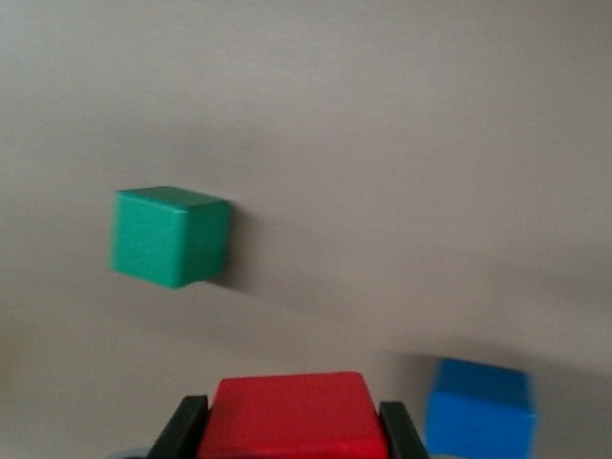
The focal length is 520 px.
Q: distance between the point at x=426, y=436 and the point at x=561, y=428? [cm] My estimate is 8.5 cm.
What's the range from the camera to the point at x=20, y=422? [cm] It's about 43.9 cm away.
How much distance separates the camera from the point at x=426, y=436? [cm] About 25.7 cm.
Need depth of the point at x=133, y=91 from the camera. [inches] About 13.9 in from the camera.
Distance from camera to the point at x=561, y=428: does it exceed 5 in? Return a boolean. True
